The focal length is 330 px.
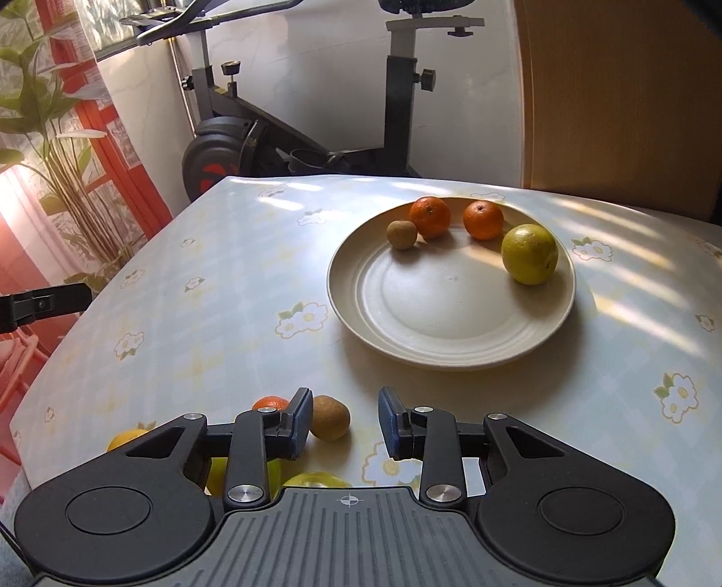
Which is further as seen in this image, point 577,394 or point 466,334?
point 466,334

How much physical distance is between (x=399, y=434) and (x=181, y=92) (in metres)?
1.477

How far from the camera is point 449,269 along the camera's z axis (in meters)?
0.275

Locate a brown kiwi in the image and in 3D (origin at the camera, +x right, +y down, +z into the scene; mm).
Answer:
[330,417], at (-9, 60, 191)

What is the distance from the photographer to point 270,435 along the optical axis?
9.2 centimetres

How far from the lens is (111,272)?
701 millimetres

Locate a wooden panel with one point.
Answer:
(609,90)

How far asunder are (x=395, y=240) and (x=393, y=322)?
0.085 metres

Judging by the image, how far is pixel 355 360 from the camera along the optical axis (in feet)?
0.790

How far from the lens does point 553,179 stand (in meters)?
0.355

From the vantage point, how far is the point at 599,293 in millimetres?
222

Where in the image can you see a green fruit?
(530, 254)

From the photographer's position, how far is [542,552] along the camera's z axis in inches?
1.46

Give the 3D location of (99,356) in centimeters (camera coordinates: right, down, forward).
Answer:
(-29.1, 4.9, 31.9)

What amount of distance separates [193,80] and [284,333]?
937mm

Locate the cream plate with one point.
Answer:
(451, 307)

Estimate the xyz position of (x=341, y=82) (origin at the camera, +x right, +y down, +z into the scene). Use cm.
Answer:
(-1.1, -74.6, 89.8)

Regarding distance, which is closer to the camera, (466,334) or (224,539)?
(224,539)

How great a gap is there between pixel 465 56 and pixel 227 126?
714mm

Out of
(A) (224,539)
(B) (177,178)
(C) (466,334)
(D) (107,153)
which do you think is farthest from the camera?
(B) (177,178)

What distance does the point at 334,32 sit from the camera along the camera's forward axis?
76.5cm
